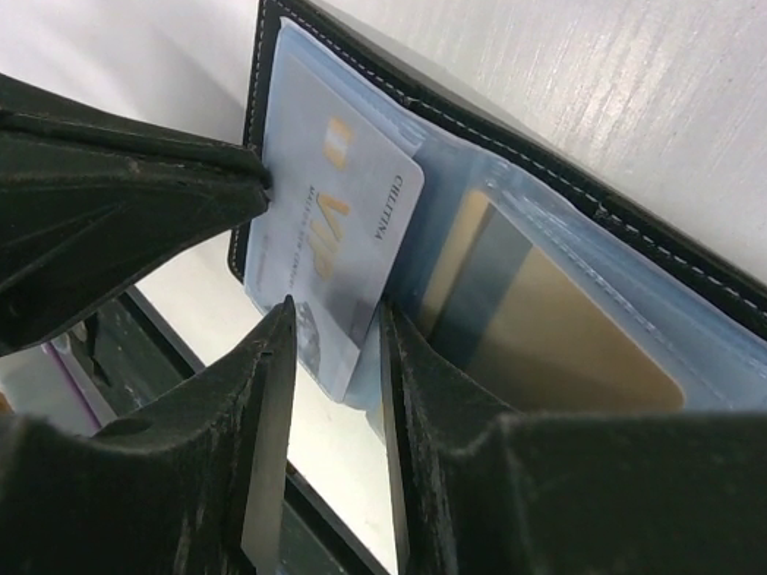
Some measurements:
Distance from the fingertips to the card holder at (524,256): 0.06 metres.
